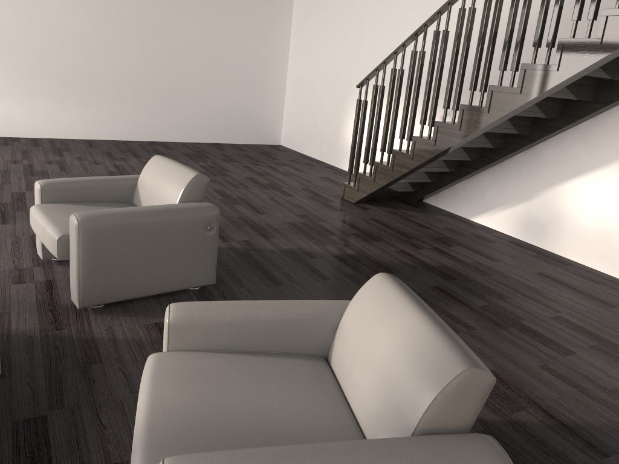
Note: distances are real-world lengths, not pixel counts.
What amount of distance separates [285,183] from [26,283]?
3.77 meters

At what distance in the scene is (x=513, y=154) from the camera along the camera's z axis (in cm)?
520

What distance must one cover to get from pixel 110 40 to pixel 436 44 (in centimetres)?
536

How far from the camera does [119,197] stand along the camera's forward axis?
3.64 meters

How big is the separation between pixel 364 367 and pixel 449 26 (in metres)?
5.19

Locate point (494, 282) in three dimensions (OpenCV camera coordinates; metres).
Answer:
(1.38, 0.53, 3.99)

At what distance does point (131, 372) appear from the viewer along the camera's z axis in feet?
7.85

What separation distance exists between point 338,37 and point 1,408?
22.9 feet

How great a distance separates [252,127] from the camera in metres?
9.47

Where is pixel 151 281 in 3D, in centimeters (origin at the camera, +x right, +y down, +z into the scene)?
(-90, 40, 306)

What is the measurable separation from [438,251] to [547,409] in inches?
87.4

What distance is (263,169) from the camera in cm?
736

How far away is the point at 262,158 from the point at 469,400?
7055 millimetres

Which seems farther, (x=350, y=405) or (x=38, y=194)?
(x=38, y=194)

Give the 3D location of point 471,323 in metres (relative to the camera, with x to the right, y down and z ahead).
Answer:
(0.98, 0.68, 3.26)

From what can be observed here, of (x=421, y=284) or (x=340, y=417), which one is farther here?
(x=421, y=284)

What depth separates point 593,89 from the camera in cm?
435

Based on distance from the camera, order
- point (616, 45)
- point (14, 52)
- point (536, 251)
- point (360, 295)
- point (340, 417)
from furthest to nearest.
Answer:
point (14, 52) > point (536, 251) > point (616, 45) > point (360, 295) > point (340, 417)

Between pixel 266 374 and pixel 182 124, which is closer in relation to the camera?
pixel 266 374

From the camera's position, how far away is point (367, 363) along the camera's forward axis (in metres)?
1.65

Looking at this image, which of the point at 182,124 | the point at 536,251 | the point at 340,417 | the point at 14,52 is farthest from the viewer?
the point at 182,124

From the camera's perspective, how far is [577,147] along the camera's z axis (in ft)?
15.3

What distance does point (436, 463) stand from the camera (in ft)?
4.05
